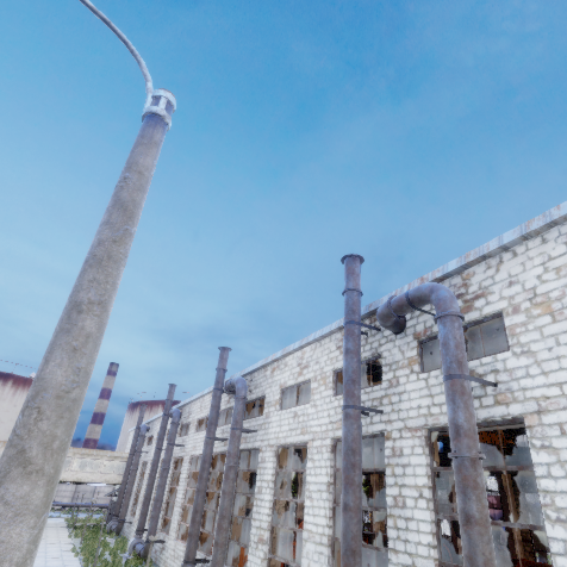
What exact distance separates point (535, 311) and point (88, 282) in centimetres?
908

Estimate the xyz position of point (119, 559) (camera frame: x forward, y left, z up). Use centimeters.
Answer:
(2696, 1111, -1897)

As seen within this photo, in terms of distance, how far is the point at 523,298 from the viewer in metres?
8.76

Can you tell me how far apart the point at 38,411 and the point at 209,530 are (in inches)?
1000

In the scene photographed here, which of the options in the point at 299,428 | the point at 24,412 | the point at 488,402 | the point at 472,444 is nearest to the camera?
the point at 24,412

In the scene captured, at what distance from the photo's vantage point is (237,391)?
20.2 metres

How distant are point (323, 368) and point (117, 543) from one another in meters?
28.7

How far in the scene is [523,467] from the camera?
25.6 ft

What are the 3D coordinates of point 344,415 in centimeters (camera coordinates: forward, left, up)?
(1154, -191, -404)

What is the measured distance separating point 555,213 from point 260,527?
16.3 meters

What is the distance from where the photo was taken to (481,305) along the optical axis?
974cm

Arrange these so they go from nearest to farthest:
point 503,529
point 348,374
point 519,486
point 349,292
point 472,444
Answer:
point 472,444, point 348,374, point 349,292, point 519,486, point 503,529

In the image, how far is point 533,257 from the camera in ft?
29.0

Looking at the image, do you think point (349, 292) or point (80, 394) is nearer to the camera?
point (80, 394)

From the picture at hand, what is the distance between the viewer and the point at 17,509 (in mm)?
2370

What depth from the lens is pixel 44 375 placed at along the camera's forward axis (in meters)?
2.74

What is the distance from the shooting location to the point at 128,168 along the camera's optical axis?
369 centimetres

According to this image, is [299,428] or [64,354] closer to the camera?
[64,354]

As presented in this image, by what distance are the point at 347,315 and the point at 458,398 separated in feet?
17.5

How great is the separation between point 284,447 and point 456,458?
1058 cm

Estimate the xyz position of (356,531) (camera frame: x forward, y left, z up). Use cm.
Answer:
(1002, -198, -663)

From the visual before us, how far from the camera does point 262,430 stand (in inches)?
748

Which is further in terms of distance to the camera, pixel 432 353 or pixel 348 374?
pixel 432 353
